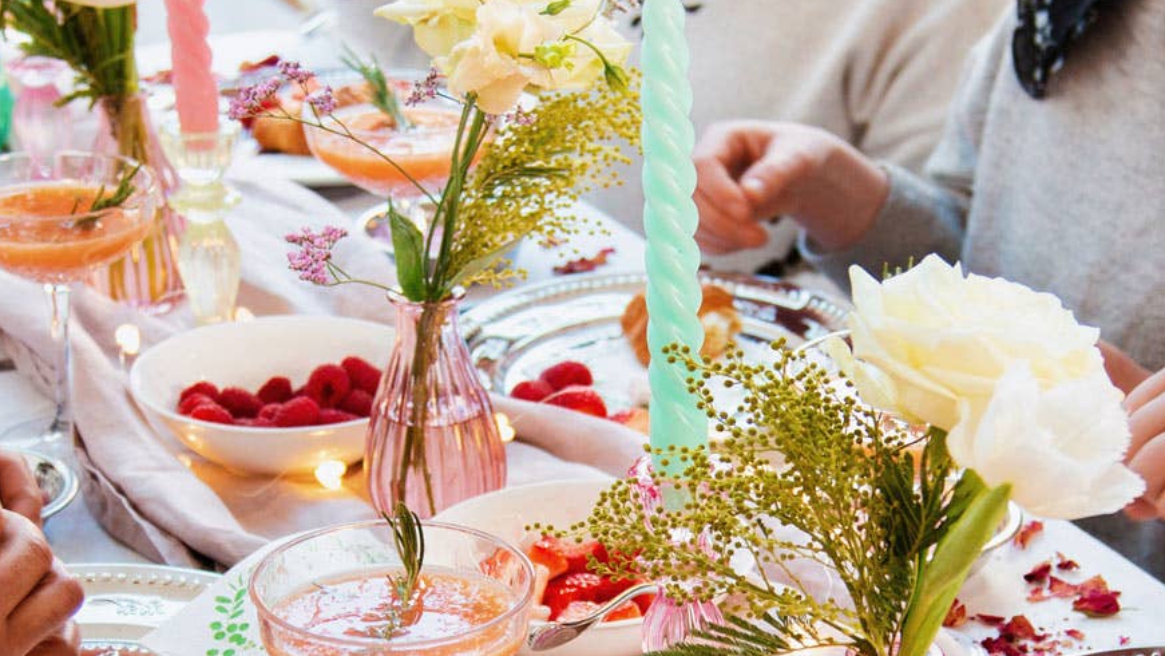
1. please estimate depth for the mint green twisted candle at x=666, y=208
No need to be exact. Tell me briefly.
Close to 4 feet.
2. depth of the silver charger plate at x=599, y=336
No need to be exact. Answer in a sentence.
The silver charger plate at x=599, y=336 sits about 5 feet away.
